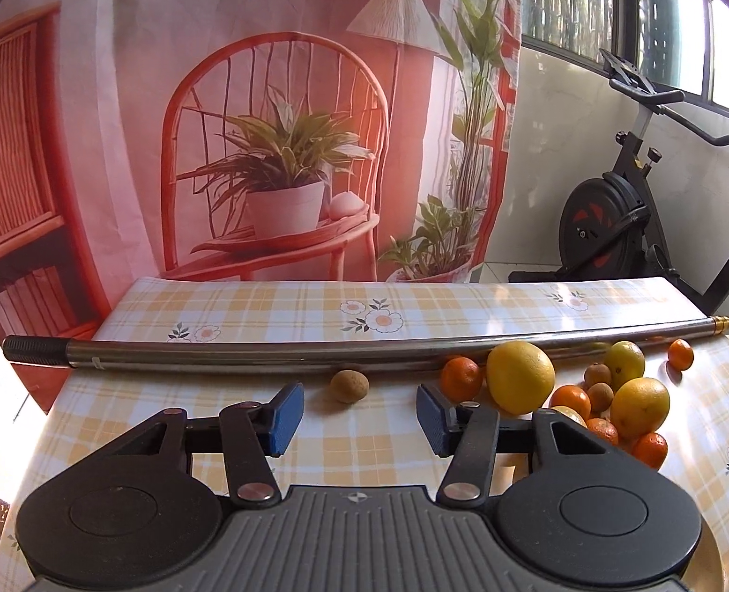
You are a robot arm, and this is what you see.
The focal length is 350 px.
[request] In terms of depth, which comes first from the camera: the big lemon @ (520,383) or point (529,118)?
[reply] Between point (529,118) and the big lemon @ (520,383), the nearer to the camera turns out to be the big lemon @ (520,383).
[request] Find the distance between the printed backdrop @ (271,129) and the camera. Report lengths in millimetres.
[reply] The depth of the printed backdrop @ (271,129) is 465mm.
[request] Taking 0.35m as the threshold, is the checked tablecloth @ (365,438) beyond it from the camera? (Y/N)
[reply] N.
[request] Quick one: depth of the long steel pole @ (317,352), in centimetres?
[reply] Relative to the camera, the long steel pole @ (317,352) sits at a depth of 27.9cm.
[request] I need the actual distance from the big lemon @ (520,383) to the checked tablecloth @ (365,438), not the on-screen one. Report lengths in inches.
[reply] The segment joining the big lemon @ (520,383) and the checked tablecloth @ (365,438) has a length of 4.8in.
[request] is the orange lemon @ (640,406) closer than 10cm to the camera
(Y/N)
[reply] N.
